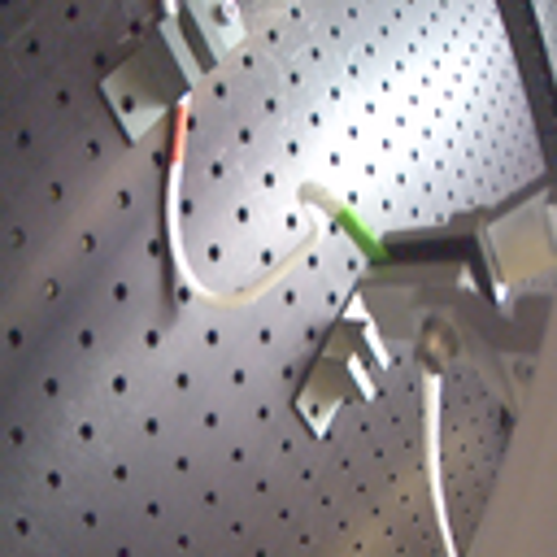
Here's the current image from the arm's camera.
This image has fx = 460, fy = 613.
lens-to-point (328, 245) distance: 29.8 cm
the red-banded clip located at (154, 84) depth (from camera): 22.0 cm
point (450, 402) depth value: 38.6 cm
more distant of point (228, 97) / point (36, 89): Point (228, 97)
